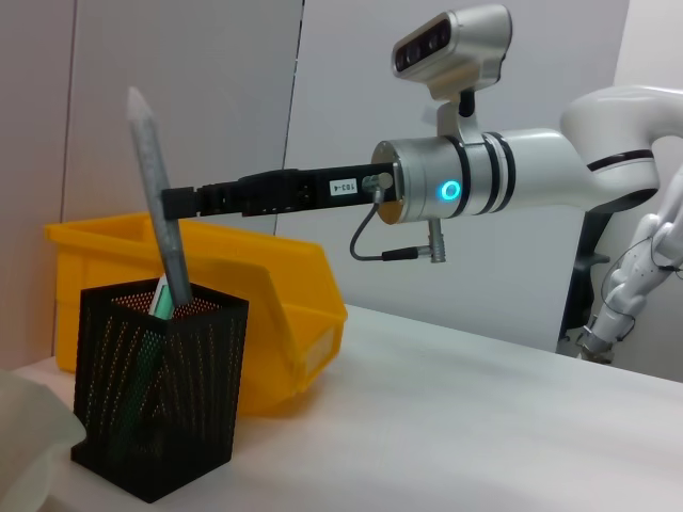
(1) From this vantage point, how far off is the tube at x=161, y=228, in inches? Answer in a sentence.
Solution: I'd estimate 14.5 inches.
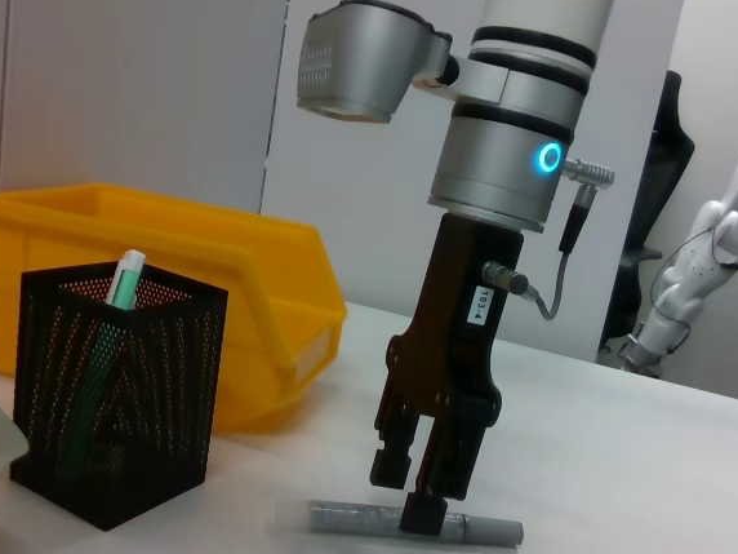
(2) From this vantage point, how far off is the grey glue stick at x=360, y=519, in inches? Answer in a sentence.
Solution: I'd estimate 15.7 inches.
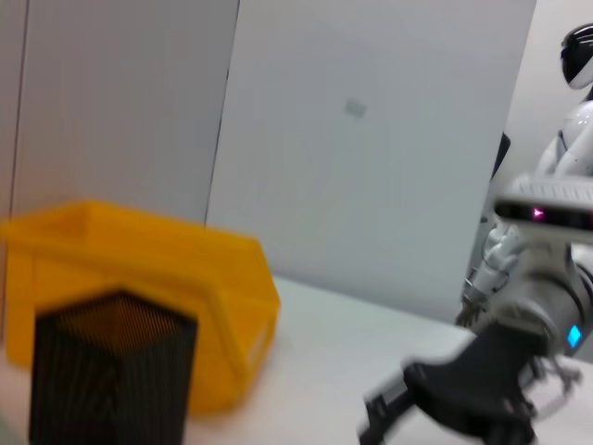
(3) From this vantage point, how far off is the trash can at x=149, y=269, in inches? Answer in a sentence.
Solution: I'd estimate 16.9 inches.
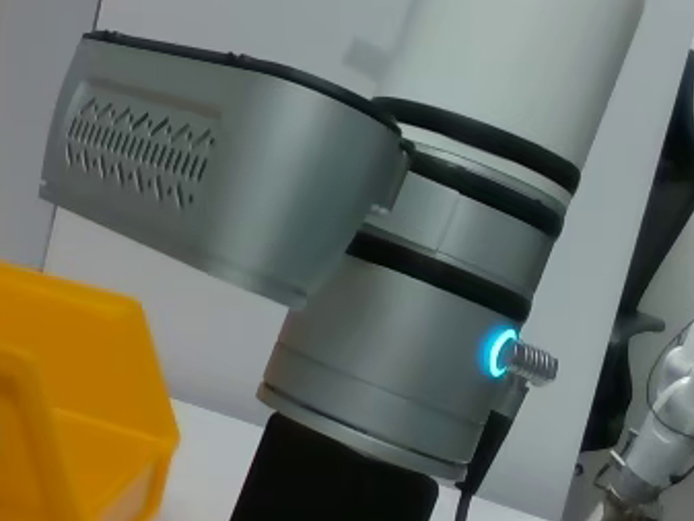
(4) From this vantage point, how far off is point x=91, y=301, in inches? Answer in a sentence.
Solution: I'd estimate 22.9 inches.
